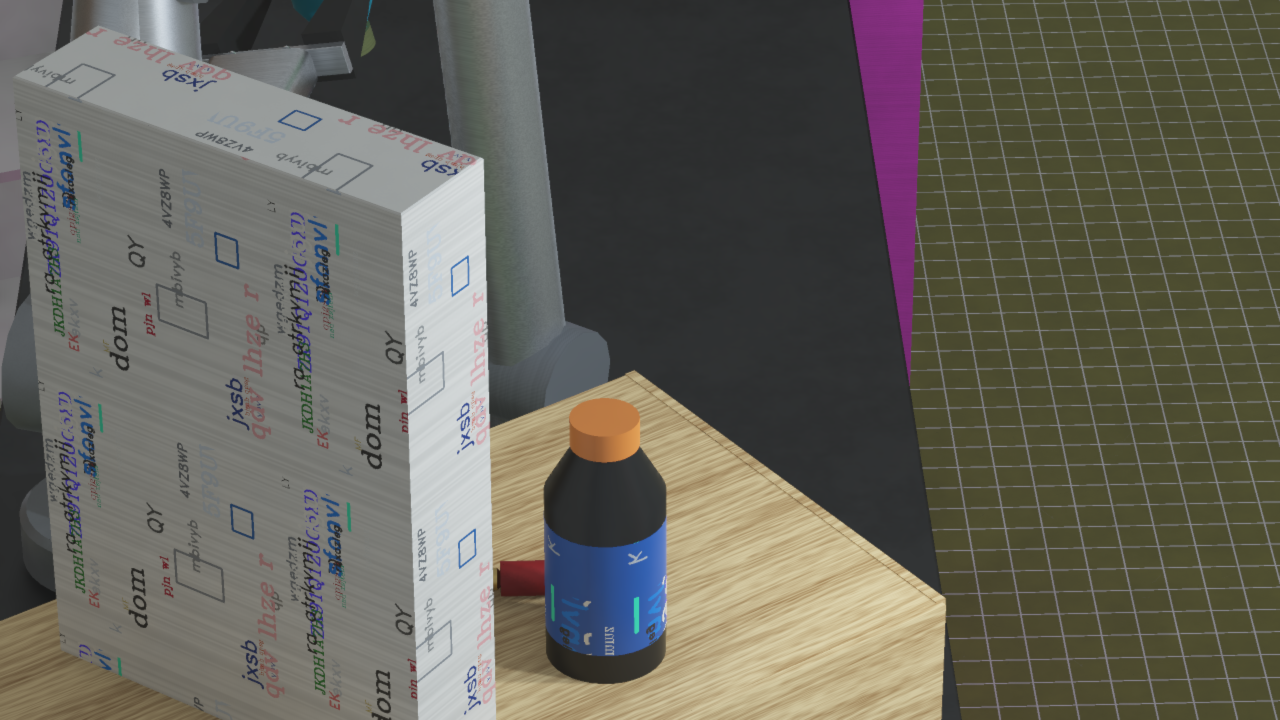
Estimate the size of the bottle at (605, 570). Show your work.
Actual size ≈ 12.8 cm
Edge pixels: (605, 398), (605, 683)
Size in the image = 683 - 398 = 285 px
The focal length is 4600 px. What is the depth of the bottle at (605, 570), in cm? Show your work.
Distance = focal length · actual size / size in the image = 4600 · 12.8 / 285 = 206.6 cm
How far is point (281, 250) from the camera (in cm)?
181.4
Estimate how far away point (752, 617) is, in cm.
203.4
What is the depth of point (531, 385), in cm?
251.7
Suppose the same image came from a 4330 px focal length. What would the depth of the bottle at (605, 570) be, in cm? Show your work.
Distance = focal length · actual size / size in the image = 4330 · 12.8 / 285 = 194.5 cm
